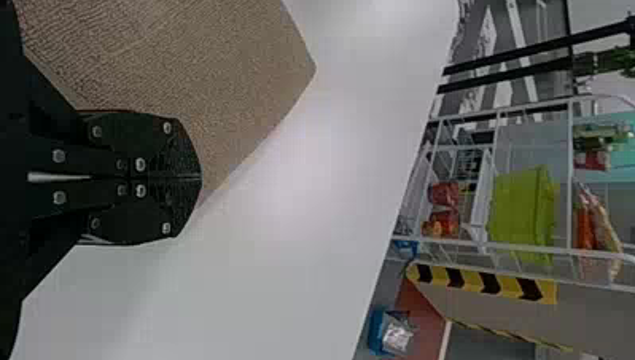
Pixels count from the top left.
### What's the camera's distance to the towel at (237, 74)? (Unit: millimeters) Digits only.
263

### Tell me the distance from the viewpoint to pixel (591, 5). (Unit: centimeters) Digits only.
804.8

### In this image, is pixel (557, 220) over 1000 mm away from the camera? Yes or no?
Yes.

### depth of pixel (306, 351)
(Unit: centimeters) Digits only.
35.5

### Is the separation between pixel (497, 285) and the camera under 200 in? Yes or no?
Yes.

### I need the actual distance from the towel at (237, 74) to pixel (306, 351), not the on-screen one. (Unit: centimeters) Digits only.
27.7

